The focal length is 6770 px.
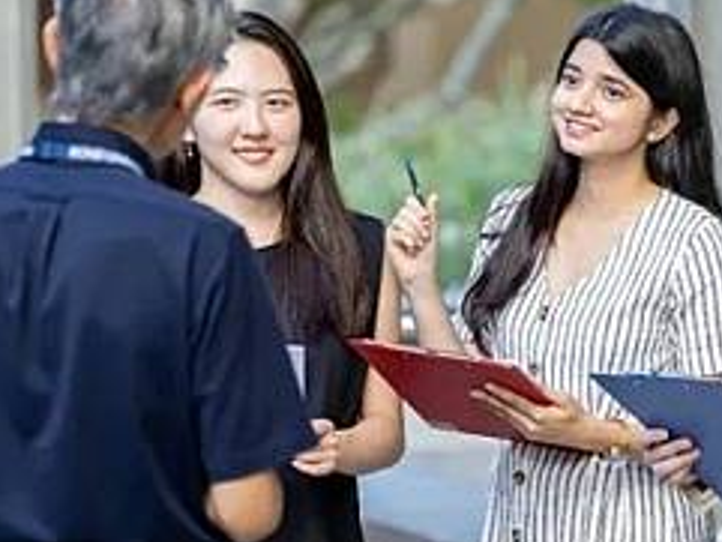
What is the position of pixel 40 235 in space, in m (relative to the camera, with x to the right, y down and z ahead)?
(-0.37, -0.04, 7.92)

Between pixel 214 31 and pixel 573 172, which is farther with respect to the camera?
pixel 573 172

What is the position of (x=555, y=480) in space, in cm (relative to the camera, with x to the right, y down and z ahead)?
(30, 33, 1050)

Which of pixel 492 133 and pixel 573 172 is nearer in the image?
pixel 573 172

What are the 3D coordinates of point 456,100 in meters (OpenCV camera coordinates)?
(0.71, -1.27, 50.31)

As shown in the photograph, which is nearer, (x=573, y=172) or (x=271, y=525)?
(x=271, y=525)

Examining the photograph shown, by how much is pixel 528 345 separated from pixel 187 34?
254 centimetres

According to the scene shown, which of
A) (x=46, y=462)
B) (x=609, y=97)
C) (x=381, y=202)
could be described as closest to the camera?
(x=46, y=462)

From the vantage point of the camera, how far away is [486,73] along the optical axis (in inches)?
2303

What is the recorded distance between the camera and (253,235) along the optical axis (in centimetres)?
1065

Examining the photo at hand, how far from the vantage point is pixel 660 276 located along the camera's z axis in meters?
10.4

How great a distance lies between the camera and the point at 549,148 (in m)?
10.7

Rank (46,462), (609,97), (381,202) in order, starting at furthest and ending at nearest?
1. (381,202)
2. (609,97)
3. (46,462)

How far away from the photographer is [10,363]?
26.1 ft

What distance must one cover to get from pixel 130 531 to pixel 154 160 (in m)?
0.48

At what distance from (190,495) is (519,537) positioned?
257 centimetres

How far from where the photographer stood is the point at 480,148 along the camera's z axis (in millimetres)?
42686

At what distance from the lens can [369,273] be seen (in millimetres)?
10654

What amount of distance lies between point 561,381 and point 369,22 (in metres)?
41.9

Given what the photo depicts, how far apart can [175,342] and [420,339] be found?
113 inches

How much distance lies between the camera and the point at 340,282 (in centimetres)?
1063

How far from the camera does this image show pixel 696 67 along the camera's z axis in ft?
34.6

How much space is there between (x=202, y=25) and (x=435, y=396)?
2.01 metres
